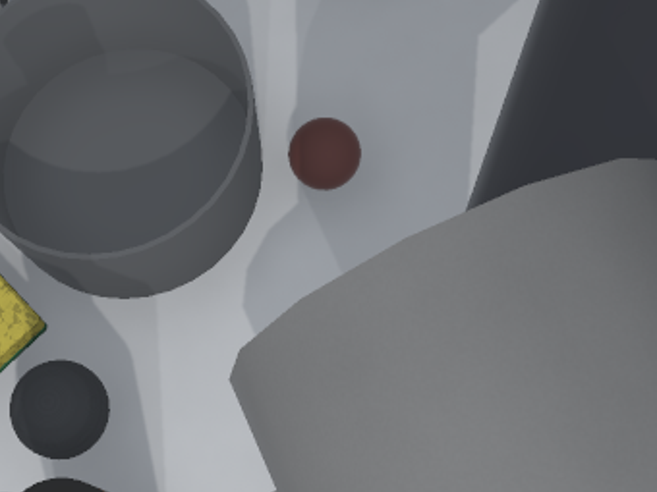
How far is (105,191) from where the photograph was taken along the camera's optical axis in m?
0.731

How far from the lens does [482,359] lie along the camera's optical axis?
20.4 centimetres

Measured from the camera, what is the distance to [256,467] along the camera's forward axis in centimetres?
68.5

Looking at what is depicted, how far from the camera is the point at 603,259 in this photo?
21.2cm

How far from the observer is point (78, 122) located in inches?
29.31

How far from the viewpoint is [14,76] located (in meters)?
0.716

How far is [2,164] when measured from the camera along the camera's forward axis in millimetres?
736

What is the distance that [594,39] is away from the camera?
28.5cm

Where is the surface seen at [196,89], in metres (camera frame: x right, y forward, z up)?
(-0.083, 0.749, 0.097)

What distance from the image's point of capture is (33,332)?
0.697 m
